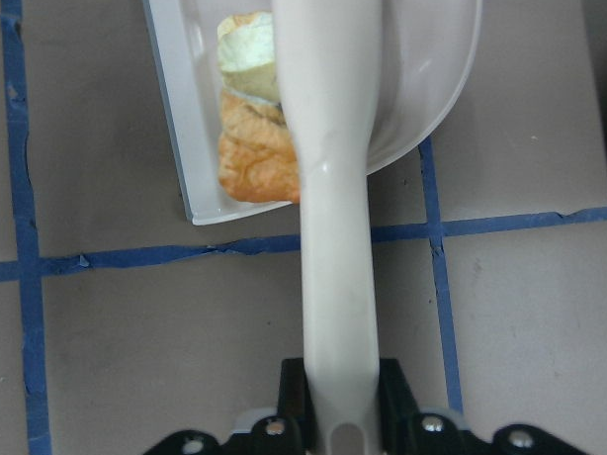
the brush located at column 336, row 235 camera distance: 145 millimetres.
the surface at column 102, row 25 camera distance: 253 millimetres.
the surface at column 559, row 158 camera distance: 334 millimetres.
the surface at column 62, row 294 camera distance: 239 millimetres.
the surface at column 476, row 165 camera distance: 314 millimetres.
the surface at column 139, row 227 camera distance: 252 millimetres.
